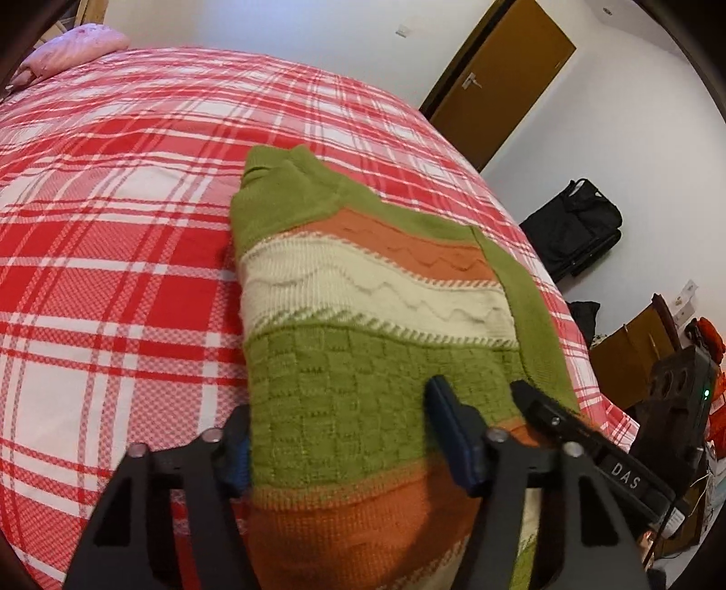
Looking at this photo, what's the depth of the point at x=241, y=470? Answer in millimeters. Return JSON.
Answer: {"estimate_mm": 67}
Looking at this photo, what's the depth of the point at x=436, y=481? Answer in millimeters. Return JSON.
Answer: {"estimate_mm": 86}
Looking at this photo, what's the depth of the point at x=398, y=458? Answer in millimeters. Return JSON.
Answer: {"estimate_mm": 85}
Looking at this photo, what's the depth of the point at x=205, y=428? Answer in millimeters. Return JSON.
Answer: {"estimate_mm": 95}
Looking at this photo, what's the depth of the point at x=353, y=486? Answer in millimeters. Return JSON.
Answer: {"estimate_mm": 72}
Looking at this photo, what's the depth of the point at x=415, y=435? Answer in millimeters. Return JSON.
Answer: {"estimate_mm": 93}
